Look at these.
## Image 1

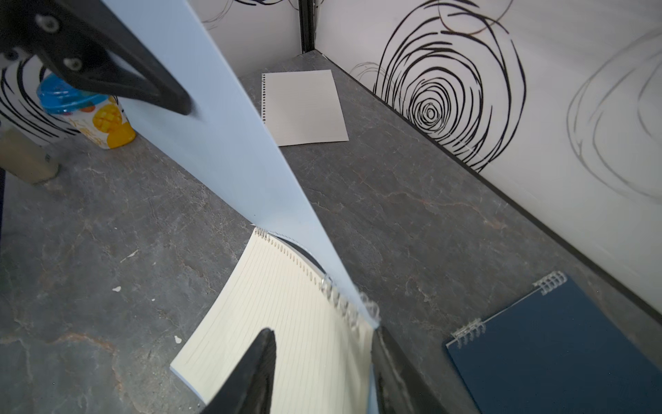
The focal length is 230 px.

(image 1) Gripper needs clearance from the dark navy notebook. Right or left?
left
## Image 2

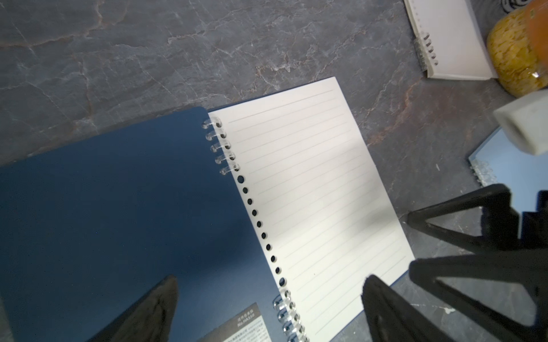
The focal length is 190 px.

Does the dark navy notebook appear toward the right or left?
left
